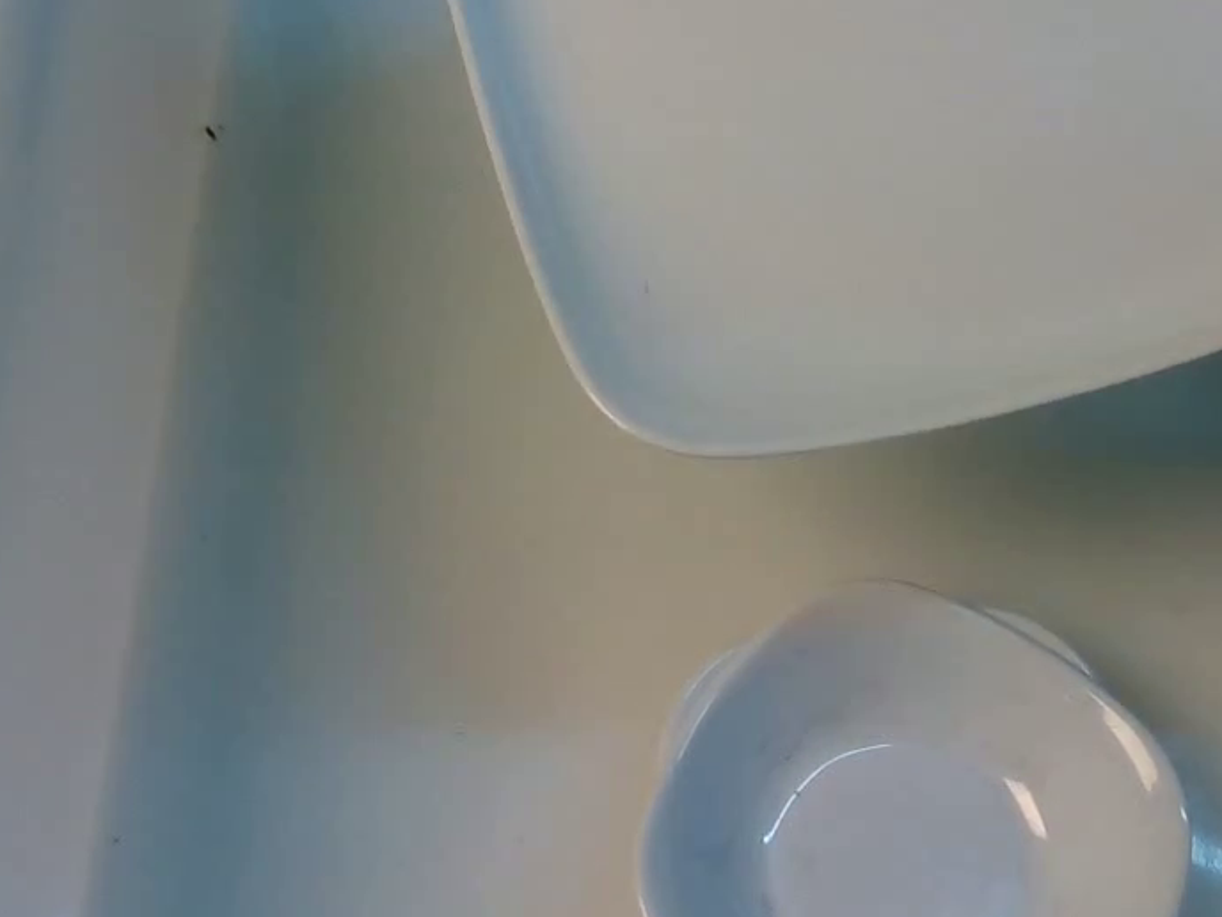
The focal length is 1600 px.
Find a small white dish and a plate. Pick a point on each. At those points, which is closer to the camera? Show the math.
Small white dish: at (915, 839), depth: about 42.8 cm
Plate: at (970, 125), depth: about 35.4 cm
Compare the depths: 35.4 < 42.8
Closer: plate
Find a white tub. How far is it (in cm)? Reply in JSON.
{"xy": [219, 608], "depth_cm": 43.6}
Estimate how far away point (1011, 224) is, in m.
0.35
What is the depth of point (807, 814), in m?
0.43
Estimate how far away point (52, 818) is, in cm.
38.4
